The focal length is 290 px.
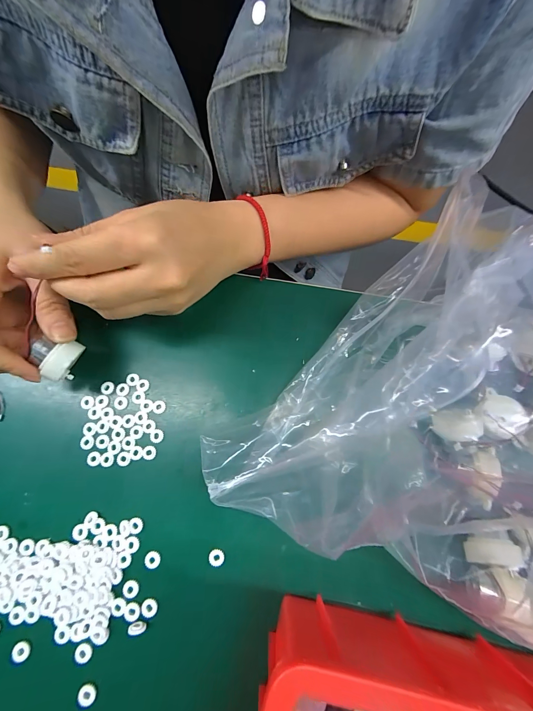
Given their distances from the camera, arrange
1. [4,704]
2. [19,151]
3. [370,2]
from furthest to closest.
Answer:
1. [19,151]
2. [4,704]
3. [370,2]

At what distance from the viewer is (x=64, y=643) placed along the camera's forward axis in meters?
0.194

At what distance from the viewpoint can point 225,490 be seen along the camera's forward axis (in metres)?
0.166

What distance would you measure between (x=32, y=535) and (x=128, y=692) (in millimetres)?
123

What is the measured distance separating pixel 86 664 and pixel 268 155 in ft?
1.237

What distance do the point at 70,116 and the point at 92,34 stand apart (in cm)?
7.9

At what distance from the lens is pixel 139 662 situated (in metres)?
0.193

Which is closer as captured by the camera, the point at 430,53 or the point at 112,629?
the point at 430,53

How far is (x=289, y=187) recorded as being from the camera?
9.33 inches

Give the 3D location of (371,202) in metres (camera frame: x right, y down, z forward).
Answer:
(0.102, -0.149, 0.280)

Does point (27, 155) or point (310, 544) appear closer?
point (310, 544)

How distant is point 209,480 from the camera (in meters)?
0.170

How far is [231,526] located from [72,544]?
0.377 feet

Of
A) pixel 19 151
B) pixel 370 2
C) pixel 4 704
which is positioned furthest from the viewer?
pixel 19 151

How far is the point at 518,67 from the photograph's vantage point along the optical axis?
0.566 ft

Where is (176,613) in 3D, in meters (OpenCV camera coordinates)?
(-0.063, 0.179, 0.200)

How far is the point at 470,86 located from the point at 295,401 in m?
0.237

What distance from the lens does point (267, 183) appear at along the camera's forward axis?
0.238m

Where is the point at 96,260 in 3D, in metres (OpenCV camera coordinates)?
(-0.095, -0.053, 0.161)

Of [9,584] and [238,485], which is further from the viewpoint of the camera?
[9,584]

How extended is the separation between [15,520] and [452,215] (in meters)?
0.366

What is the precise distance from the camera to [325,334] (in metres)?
0.240

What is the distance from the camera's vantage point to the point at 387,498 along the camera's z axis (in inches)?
8.18
